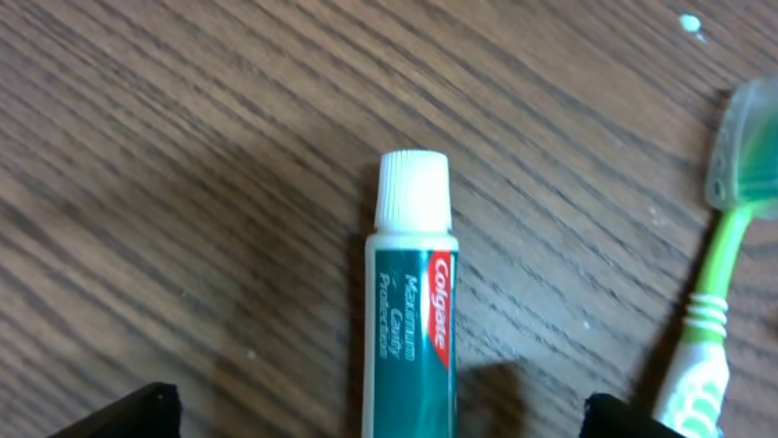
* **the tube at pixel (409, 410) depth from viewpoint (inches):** 4
